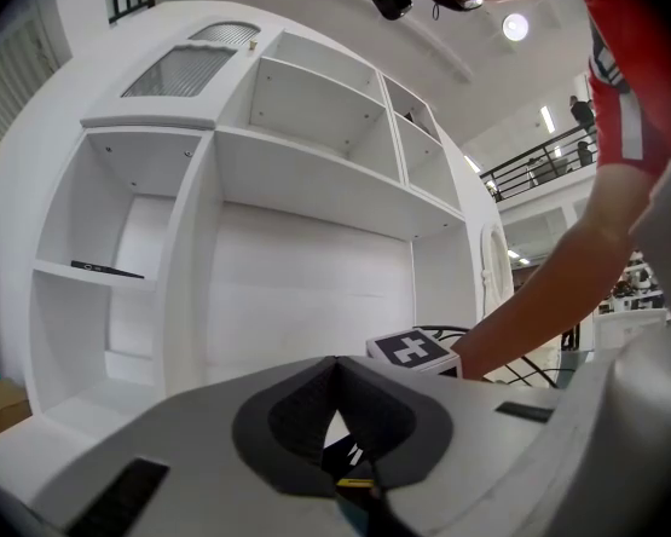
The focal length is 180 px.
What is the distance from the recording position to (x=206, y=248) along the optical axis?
31.2 centimetres

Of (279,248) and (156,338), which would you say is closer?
(156,338)

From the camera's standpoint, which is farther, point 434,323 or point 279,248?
point 434,323

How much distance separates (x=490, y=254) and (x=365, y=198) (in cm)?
126.5

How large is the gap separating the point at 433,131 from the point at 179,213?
84.8cm

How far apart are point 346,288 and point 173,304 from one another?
0.433 metres

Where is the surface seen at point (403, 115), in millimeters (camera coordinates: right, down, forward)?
(320, -697, 676)

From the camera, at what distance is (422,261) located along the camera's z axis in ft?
2.155

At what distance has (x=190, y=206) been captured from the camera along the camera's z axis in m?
0.203

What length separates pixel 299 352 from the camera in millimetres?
433

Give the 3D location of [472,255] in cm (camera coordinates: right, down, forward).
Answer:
(42.3, -4.1, 50.1)

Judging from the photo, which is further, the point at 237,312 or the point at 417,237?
the point at 417,237

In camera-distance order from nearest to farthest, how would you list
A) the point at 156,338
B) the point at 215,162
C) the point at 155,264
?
the point at 156,338, the point at 215,162, the point at 155,264

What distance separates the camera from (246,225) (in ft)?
1.429

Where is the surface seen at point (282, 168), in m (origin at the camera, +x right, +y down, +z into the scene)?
(-0.093, -0.180, 0.296)

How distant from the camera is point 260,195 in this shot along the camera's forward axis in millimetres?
362

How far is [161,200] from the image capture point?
30.7 centimetres

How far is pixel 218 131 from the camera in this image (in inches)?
7.97

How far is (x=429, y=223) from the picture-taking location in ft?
1.685

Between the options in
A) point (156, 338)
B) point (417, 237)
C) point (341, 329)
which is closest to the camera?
point (156, 338)

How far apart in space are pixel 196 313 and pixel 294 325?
23.6 cm

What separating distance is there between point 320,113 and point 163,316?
61.8 cm

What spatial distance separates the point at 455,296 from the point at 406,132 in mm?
561
